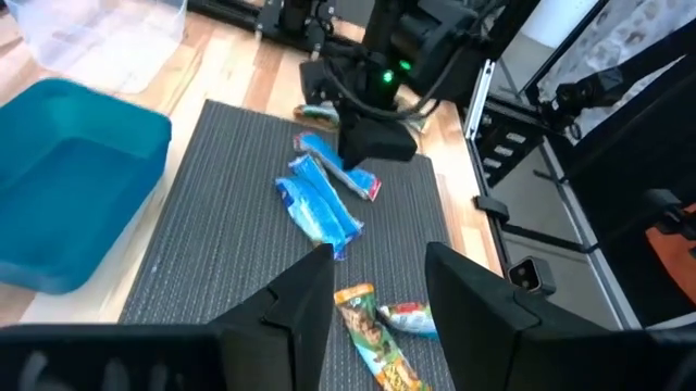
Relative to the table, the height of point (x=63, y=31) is 2.6 centimetres.
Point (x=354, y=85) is 14.4 centimetres above the table.
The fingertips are 25.7 centimetres off the table.
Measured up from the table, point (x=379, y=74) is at 16.5 centimetres.
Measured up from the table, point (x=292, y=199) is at 1.8 centimetres.
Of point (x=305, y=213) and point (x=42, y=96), point (x=42, y=96) is higher.
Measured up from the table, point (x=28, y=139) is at 2.7 centimetres.
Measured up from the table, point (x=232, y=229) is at 0.0 centimetres.
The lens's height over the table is 34.5 centimetres.
